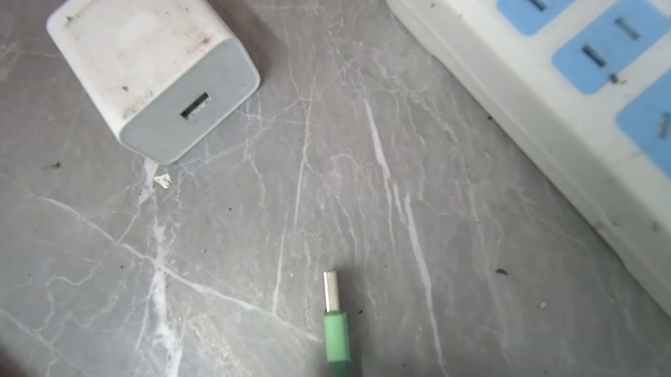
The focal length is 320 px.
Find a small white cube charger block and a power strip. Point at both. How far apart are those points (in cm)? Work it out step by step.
Small white cube charger block: at (159, 61), depth ≈ 10.9 cm
Power strip: at (658, 127), depth ≈ 8.9 cm
Offset in the image plane ≈ 15.3 cm
Depth offset = 10.9 - 8.9 = 2.0 cm
Straight-line distance = sqrt(offset in the image plane^2 + depth offset^2) = sqrt(15.3^2 + 2.0^2) = 15.4 cm
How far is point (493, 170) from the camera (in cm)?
12.1
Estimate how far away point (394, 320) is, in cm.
11.7
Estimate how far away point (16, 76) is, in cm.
15.5
